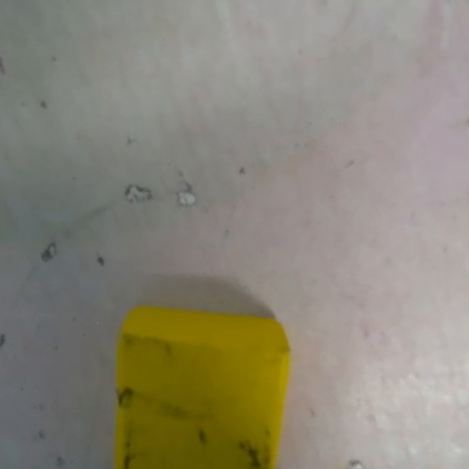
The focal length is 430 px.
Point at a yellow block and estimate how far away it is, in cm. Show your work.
Position in the image: (200, 364)
Edges: (116, 461), (275, 465)
Apparent span = sqrt((275 - 116)^2 + (465 - 461)^2) = 159 px
Physical span ≈ 2.9 cm
Distance = focal length * physical span / apparent span = 430 * 2.9 / 159 = 7.8 cm
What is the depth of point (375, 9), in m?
0.07
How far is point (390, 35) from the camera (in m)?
0.07
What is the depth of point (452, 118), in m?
0.07
